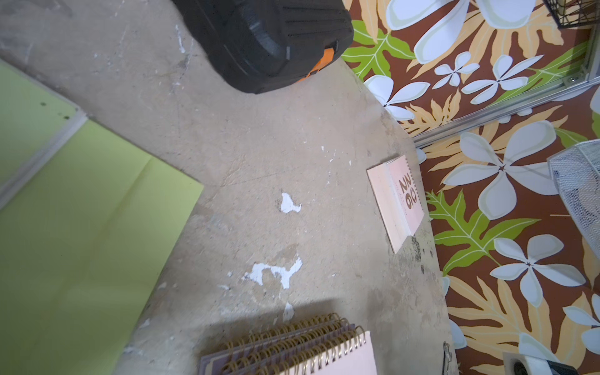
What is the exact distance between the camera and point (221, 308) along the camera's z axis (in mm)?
146

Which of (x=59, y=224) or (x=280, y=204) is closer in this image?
(x=59, y=224)

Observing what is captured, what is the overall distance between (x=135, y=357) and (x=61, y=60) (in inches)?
6.21

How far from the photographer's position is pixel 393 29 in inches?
16.50

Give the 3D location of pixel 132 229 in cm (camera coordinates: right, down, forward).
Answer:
(-8.9, 2.0, 11.0)

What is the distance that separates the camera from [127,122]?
0.421 ft

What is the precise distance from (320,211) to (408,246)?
0.889ft

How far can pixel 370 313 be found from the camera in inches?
11.33

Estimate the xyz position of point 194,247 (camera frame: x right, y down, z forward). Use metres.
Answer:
(-0.069, 0.037, 0.136)

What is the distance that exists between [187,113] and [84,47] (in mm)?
60

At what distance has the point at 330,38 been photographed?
239mm

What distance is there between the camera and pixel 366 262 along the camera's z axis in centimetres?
29.2

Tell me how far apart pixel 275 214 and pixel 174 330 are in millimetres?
104

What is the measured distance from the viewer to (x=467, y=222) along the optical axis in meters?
0.560

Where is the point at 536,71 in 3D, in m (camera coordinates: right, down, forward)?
(0.534, -0.247, 0.471)

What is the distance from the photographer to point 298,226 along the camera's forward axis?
21.3cm

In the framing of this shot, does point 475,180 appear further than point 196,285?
Yes

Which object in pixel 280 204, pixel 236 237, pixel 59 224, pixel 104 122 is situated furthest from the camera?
pixel 280 204

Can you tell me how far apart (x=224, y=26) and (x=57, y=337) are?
0.656 ft

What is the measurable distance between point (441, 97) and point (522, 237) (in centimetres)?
36.6

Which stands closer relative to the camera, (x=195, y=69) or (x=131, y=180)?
(x=131, y=180)

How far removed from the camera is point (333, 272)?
0.784 ft

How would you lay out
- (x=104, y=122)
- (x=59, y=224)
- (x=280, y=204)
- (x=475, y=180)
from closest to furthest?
1. (x=59, y=224)
2. (x=104, y=122)
3. (x=280, y=204)
4. (x=475, y=180)
